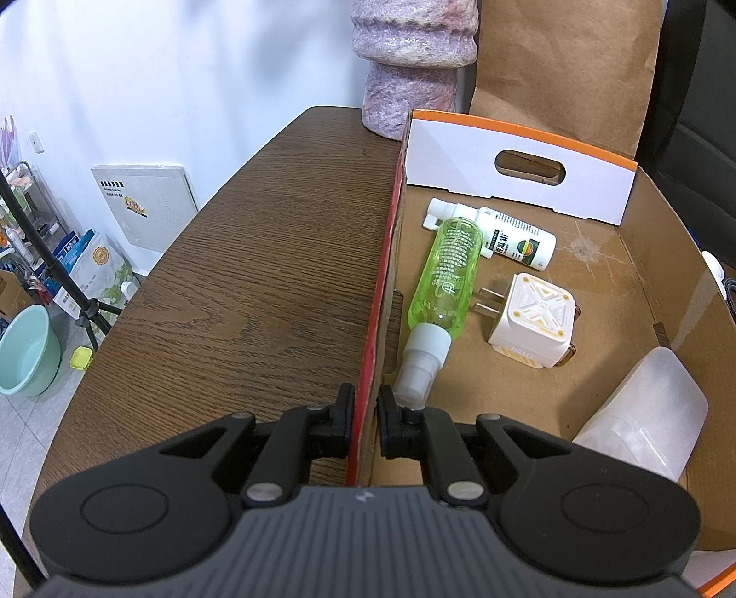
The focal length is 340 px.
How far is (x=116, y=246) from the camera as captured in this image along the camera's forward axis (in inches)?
40.08

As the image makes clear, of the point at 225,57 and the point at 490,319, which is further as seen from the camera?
the point at 225,57

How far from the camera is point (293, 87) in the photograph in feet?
1.458

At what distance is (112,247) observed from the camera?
1033mm

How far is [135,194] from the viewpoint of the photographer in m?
0.741

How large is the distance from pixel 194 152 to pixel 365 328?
62.2 cm

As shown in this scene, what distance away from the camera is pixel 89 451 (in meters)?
0.158

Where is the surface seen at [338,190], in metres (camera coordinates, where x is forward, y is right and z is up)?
(0.300, -0.025, 0.106)

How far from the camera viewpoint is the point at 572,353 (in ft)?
0.628

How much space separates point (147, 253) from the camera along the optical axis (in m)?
0.951

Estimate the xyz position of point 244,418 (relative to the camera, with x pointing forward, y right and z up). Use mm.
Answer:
(87, -33, -31)

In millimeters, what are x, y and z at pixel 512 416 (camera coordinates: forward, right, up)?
(177, 83, -62)

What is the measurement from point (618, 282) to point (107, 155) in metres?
1.075

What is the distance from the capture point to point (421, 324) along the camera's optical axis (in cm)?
18.2

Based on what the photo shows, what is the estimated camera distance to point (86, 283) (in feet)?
3.005

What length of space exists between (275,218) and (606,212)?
0.315 m

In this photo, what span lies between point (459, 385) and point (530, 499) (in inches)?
5.55

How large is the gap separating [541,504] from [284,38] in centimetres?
56.0

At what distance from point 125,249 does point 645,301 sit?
136.4cm

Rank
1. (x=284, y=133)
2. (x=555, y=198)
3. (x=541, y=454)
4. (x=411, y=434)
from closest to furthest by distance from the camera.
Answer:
(x=541, y=454) → (x=411, y=434) → (x=555, y=198) → (x=284, y=133)

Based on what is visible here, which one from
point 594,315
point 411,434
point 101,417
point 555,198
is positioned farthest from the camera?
point 555,198

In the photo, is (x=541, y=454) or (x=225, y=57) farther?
(x=225, y=57)

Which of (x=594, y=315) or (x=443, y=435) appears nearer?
(x=443, y=435)
